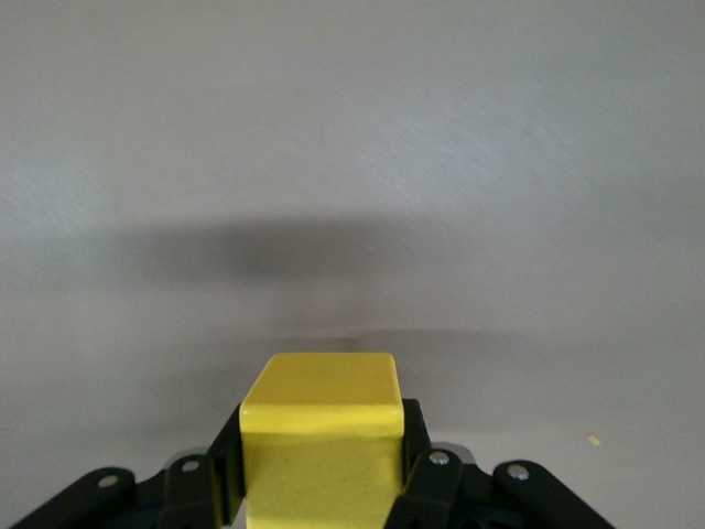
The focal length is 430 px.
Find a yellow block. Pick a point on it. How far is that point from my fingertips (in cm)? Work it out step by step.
Where the fingertips would meet: pixel (327, 421), depth: about 16.4 cm
Yellow block: pixel (322, 413), depth: about 12.6 cm
Ahead = object depth - fingertip depth = 12.6 - 16.4 = -3.8 cm
Right of the fingertips: about 0.1 cm
Down from the fingertips: about -1.6 cm
Total distance = sqrt(ahead^2 + right^2 + down^2) = sqrt((-3.8)^2 + 0.1^2 + (-1.6)^2) = 4.1 cm
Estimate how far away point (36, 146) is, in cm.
19.1
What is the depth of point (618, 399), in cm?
19.8
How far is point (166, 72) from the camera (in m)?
0.185
